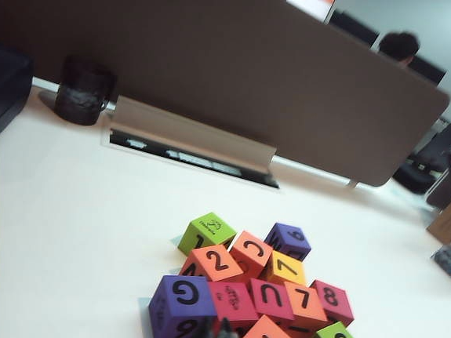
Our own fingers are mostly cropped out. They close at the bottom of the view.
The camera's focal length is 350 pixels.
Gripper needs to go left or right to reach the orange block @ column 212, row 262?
Left
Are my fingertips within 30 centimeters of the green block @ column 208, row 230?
No
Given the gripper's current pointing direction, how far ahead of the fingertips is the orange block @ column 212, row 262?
About 26.7 centimeters
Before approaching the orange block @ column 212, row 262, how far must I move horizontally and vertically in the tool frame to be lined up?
Left: 3.8 centimeters, then down: 20.6 centimeters
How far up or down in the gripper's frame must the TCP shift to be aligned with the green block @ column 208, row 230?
Down: 20.1 centimeters
